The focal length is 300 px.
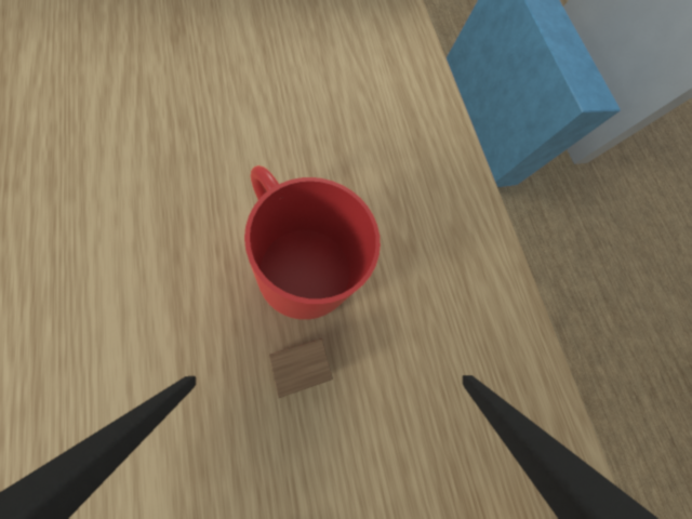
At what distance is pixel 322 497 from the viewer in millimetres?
219

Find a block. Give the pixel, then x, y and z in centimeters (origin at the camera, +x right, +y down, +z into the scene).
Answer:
(300, 368), at (-3.3, 7.7, 20.9)

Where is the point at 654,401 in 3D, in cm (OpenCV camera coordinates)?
(143.7, 66.2, 137.4)

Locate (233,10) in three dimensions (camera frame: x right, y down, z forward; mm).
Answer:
(-131, -288, 341)

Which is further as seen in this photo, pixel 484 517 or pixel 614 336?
pixel 614 336

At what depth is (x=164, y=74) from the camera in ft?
0.980

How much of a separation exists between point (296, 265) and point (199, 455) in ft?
0.516

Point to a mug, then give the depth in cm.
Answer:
(308, 243), 27.1 cm

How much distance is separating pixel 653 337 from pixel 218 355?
6.852 feet

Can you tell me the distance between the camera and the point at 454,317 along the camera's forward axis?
0.282 metres

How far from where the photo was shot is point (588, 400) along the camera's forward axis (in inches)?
51.58

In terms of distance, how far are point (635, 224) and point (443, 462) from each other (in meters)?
2.175

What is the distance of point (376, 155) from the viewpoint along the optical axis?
1.052 ft

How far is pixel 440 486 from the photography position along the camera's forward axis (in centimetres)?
23.7

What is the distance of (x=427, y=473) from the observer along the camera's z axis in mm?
238

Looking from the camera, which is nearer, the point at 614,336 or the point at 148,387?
the point at 148,387

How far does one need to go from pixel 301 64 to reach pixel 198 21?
12.0 centimetres

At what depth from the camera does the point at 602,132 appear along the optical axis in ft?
5.150

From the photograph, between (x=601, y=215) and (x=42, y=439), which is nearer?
(x=42, y=439)
